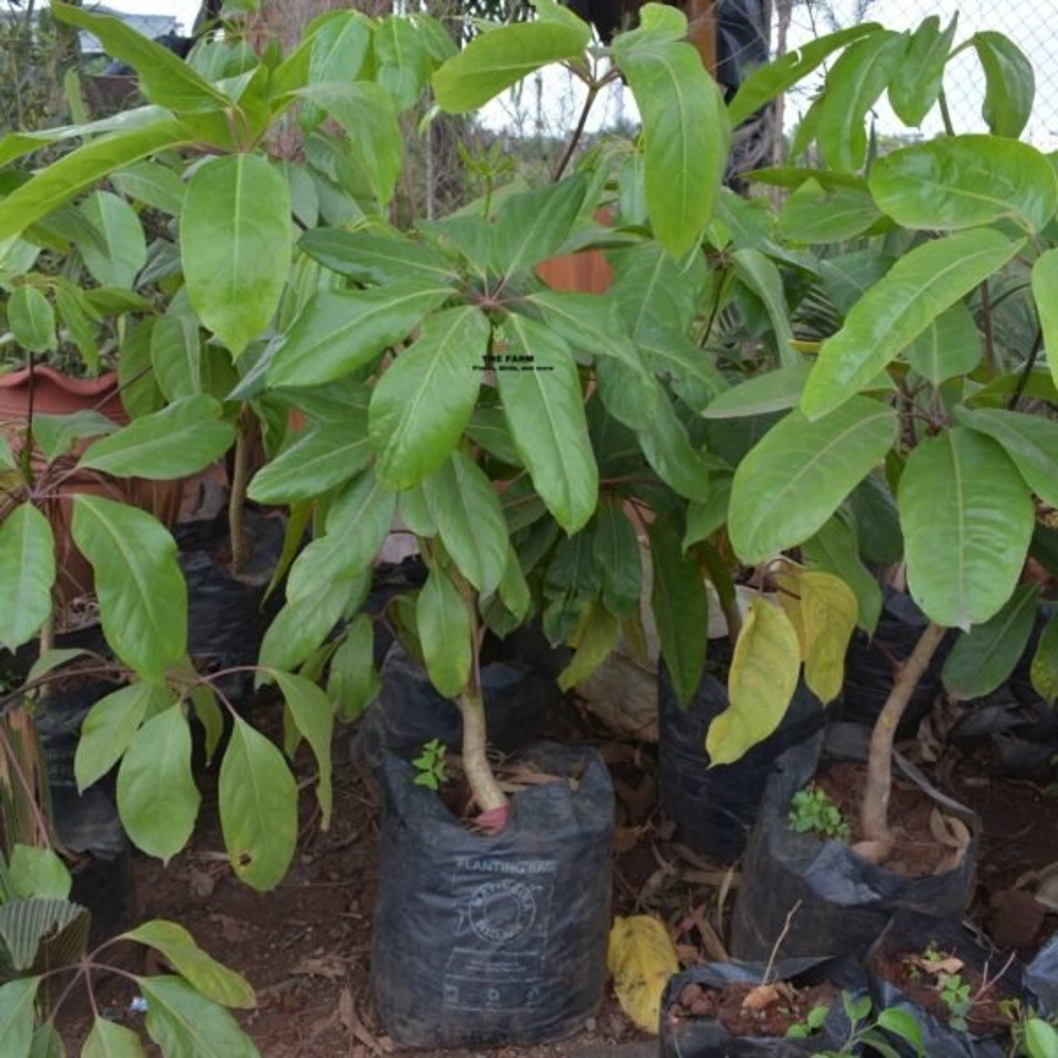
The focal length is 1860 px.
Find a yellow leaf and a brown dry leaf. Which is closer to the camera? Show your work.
Yellow leaf: at (757, 683), depth ≈ 171.6 cm
Brown dry leaf: at (640, 967), depth ≈ 203.8 cm
Comparison: 171.6 < 203.8
Closer to the camera: yellow leaf
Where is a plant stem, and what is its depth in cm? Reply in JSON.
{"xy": [886, 739], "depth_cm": 185.4}
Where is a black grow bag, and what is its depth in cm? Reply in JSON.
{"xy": [494, 908], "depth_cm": 188.8}
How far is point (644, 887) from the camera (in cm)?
225.0
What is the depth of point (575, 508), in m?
1.491
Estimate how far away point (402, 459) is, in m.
1.463
